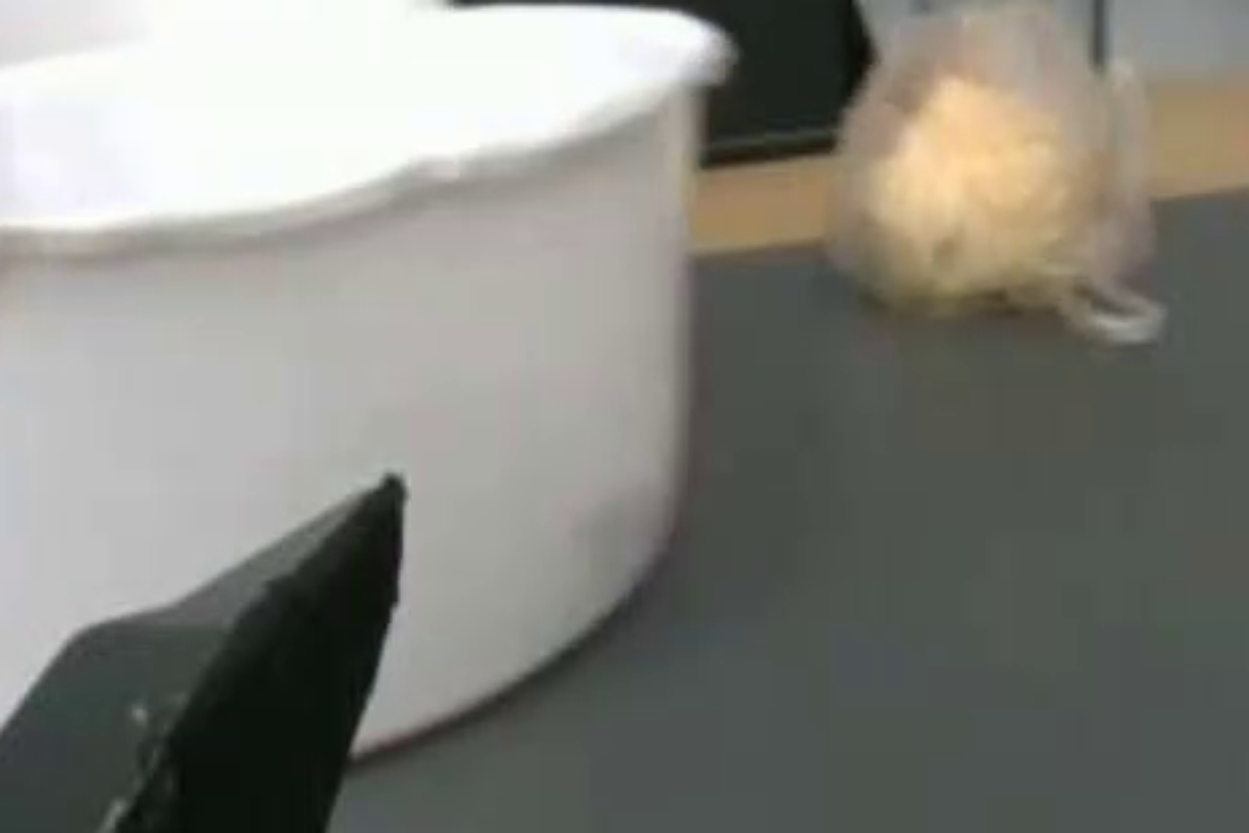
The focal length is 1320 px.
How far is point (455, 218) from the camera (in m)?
0.240
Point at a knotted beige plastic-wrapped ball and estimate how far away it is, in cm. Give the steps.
Position in the image: (989, 146)
Edge pixels: (845, 135), (1143, 179)
Apparent span = √((1143 - 845)² + (179 - 135)²) = 301 px
Physical span ≈ 10.5 cm
Depth = focal length × physical span / apparent span = 1320 × 10.5 / 301 = 46.0 cm
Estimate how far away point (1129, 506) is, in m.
0.340
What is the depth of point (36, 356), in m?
0.223
